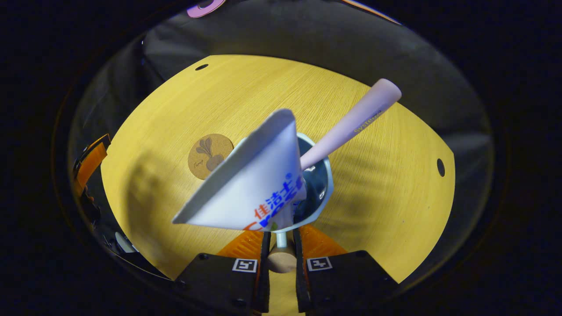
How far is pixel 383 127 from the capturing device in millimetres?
232

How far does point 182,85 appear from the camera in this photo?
0.309m

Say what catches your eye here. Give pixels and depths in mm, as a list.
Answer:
- coaster [210, 150]: 211 mm
- toothbrush handle [351, 125]: 51 mm
- toothpaste tube [252, 188]: 50 mm
- desktop [373, 184]: 185 mm

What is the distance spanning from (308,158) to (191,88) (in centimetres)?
43.1

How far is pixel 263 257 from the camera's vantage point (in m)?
0.072

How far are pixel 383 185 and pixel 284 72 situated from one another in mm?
374

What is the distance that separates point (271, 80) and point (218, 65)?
0.271 m

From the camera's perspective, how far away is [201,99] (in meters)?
0.268

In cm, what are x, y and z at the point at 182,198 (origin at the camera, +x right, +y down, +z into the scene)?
(-16.1, 6.7, 17.9)

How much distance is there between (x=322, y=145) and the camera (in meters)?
0.071

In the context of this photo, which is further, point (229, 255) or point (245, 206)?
point (229, 255)

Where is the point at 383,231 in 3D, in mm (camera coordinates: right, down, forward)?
(159, 124, 150)

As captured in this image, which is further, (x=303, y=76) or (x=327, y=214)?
(x=303, y=76)

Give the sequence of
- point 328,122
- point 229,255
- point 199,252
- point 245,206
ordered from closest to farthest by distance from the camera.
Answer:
point 245,206, point 229,255, point 199,252, point 328,122

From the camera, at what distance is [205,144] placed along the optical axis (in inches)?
8.50

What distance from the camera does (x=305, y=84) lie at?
0.281 meters

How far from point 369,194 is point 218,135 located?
0.268 metres

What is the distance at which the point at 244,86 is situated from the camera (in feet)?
0.919
